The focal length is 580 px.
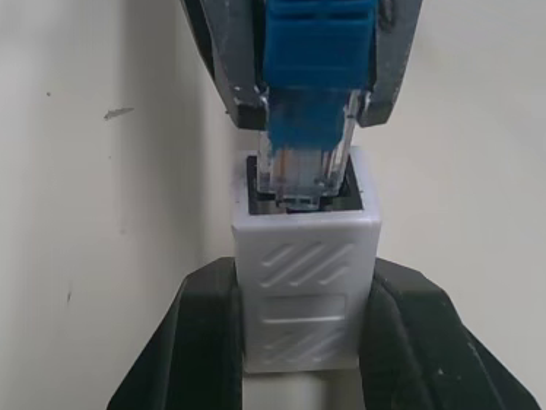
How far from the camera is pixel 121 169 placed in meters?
0.124

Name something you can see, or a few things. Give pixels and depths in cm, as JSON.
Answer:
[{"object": "white coupler", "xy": [305, 272], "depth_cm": 8.0}]

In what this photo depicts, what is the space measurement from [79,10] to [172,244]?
79mm

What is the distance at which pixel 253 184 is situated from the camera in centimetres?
8.1

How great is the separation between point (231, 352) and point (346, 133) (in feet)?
0.101

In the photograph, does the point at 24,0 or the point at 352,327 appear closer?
the point at 352,327

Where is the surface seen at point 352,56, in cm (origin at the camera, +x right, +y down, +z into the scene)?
(0.9, -1.7, 6.5)

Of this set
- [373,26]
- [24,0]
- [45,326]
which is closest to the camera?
[373,26]

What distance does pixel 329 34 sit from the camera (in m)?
0.063

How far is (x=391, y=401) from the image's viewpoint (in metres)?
0.074

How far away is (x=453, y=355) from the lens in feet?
0.223

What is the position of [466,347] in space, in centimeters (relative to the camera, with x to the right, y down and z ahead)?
(2.3, 1.7, 6.9)

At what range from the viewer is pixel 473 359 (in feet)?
0.222

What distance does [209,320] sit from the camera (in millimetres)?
75

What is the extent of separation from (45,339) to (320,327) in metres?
0.050

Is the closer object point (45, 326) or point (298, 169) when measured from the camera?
point (298, 169)

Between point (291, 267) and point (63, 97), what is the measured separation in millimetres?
84

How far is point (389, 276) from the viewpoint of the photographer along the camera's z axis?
85 mm
